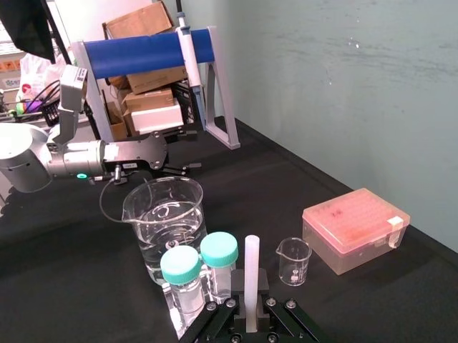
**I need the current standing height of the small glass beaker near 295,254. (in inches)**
2.0

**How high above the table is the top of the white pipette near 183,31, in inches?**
10.7

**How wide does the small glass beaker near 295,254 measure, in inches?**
1.3

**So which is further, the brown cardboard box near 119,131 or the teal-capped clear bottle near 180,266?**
brown cardboard box

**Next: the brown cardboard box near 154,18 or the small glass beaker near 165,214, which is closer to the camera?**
small glass beaker

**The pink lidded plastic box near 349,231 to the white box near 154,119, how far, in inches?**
64.1

